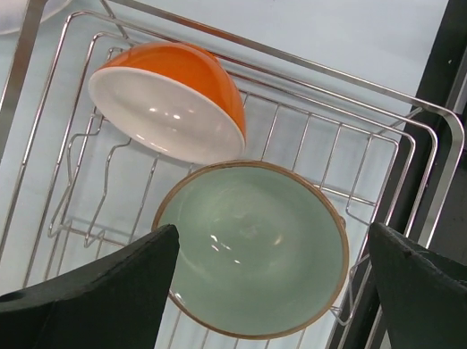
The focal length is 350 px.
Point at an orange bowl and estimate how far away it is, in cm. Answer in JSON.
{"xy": [168, 94], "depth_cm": 23.7}
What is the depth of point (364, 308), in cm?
36.5
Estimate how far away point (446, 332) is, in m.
0.079
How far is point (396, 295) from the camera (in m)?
0.112
